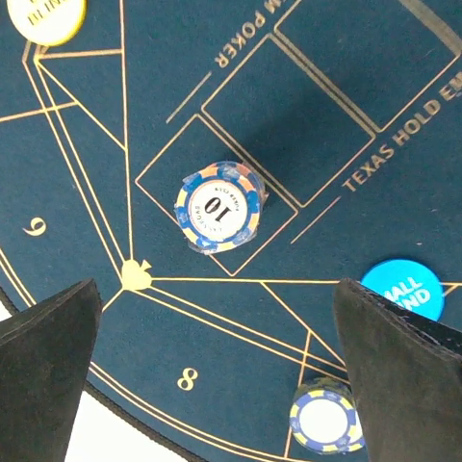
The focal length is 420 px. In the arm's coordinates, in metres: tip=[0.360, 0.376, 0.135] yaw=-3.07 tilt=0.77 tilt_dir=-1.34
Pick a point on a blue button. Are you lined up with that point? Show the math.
Blue button: at (398, 279)
Going straight down, the gripper lands at: (245, 243)
Error right in the picture ~ 0.093 m
Error up in the picture ~ -0.021 m
Picture right, in the arm's axes = (cos(yaw), sin(yaw)) = (cos(-3.07), sin(-3.07)) = (-0.997, -0.072)
Picture up, in the arm's axes = (-sin(yaw), cos(yaw)) = (0.072, -0.997)
Move = error right * picture right + error up * picture up = 0.093 * (-0.997, -0.072) + (-0.021) * (0.072, -0.997) = (-0.094, 0.014) m
Target = tip + move = (0.360, 0.376) + (-0.094, 0.014) = (0.266, 0.390) m
Distance to move = sqrt((-0.094)**2 + 0.014**2) = 0.095 m
Lined up (within 0.02 m)? 0.095 >= 0.02, so no
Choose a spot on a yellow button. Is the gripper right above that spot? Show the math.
Yellow button: at (47, 19)
Going straight down, the gripper lands at: (245, 243)
Error right in the picture ~ -0.125 m
Error up in the picture ~ 0.141 m
Picture right, in the arm's axes = (cos(yaw), sin(yaw)) = (cos(-3.07), sin(-3.07)) = (-0.997, -0.072)
Picture up, in the arm's axes = (-sin(yaw), cos(yaw)) = (0.072, -0.997)
Move = error right * picture right + error up * picture up = -0.125 * (-0.997, -0.072) + 0.141 * (0.072, -0.997) = (0.135, -0.132) m
Target = tip + move = (0.360, 0.376) + (0.135, -0.132) = (0.495, 0.244) m
Distance to move = sqrt(0.135**2 + (-0.132)**2) = 0.189 m
Lined up (within 0.02 m)? 0.189 >= 0.02, so no
